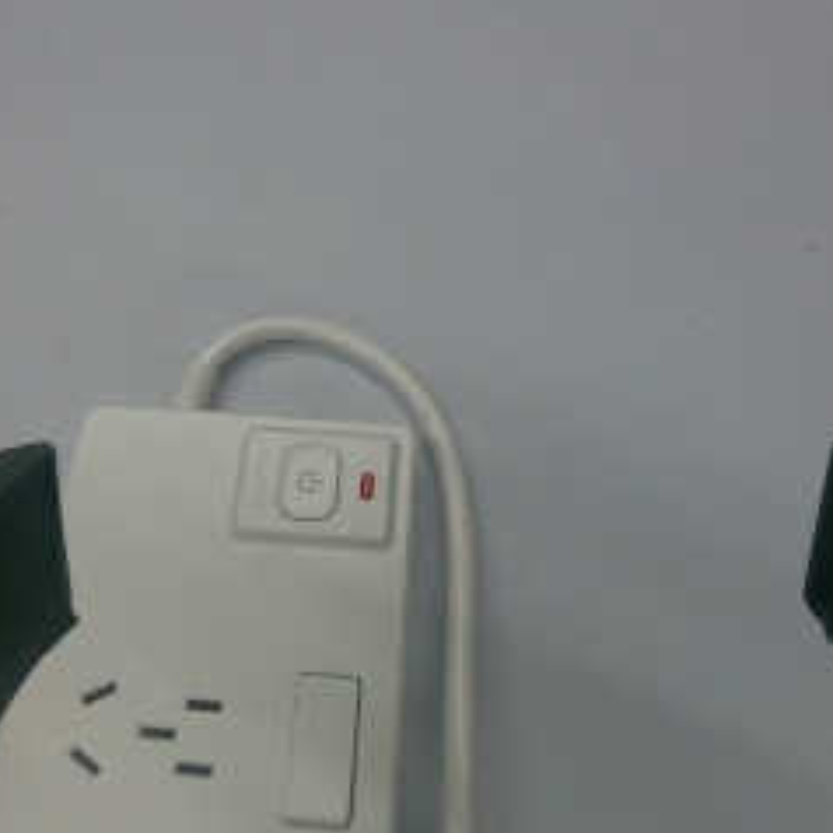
Scanning the photo bottom row first and moving up, which gets encountered later, the white power strip or the square power button @ (316, 484)?
The square power button

Which side of the white power strip would you tap to send it away from the middle of the picture, left or right?
Right

To tow the white power strip further from the centre of the photo, which side of it should the rope be tied to, left or right?
Left

